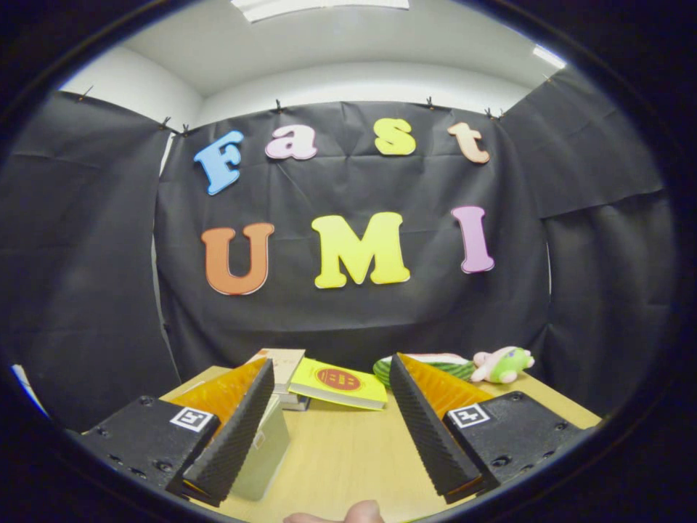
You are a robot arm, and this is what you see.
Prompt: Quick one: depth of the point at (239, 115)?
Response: I'd say 0.919 m.

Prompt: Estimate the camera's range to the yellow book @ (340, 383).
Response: It's roughly 0.535 m from the lens.

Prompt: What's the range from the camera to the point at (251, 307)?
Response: Approximately 0.827 m.

